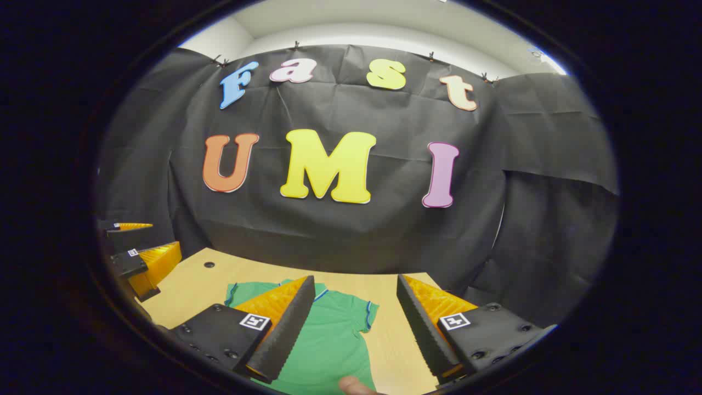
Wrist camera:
From the camera's point of view, which is nearer: the point at (487, 193) or the point at (228, 289)?
Answer: The point at (228, 289).
Distance from the point at (363, 78) to the point at (487, 193) in meters?
Answer: 0.897 m.
Checking: how far is the point at (476, 279) from my camera right now in meters?
Answer: 0.720 m.
depth of the point at (363, 78)
(in meters)
Answer: 0.657 m.
What's the camera's distance to the point at (482, 215) in meters?
Answer: 0.703 m.
Work out how far the point at (322, 196) is from the camera's viewpoint. (in meters)
Answer: 0.690 m.
From the camera, how far is the point at (473, 278) in meters?
Answer: 0.752 m.
